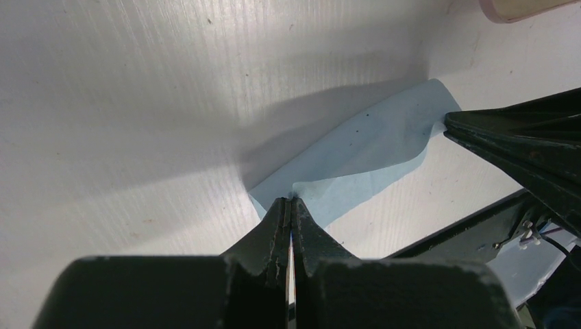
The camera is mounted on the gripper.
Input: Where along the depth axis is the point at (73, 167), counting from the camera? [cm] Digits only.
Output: 12.6
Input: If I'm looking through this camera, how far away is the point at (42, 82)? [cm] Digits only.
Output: 10.6
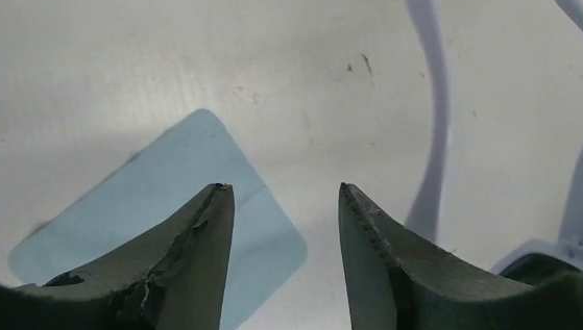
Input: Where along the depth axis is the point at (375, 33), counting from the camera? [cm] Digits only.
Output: 33.0
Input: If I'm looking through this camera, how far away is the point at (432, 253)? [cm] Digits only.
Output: 9.0
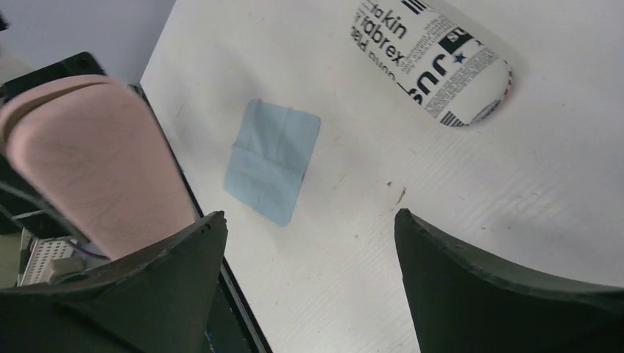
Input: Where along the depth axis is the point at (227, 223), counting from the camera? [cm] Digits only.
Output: 44.0
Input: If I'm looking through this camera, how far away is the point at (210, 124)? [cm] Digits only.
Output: 49.5
